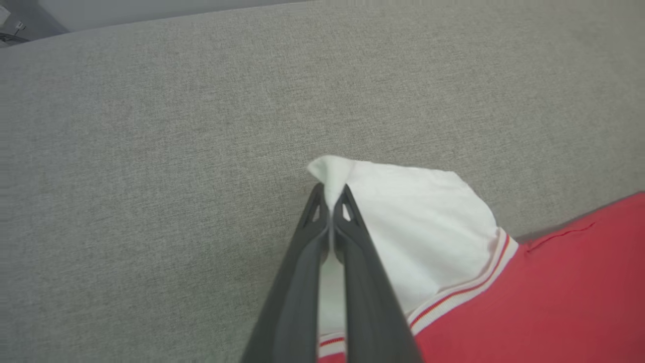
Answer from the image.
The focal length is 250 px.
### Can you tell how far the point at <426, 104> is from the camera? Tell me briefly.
Somewhere near 19.5 centimeters.

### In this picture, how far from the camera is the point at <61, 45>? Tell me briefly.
Around 17.6 centimeters.

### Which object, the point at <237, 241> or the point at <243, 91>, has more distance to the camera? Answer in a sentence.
The farther one is the point at <243, 91>.

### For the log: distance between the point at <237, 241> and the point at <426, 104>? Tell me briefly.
roughly 17.3 centimeters

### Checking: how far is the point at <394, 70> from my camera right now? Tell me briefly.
Around 20.0 centimeters.

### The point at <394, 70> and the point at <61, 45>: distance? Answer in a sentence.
My estimate is 26.1 centimeters.

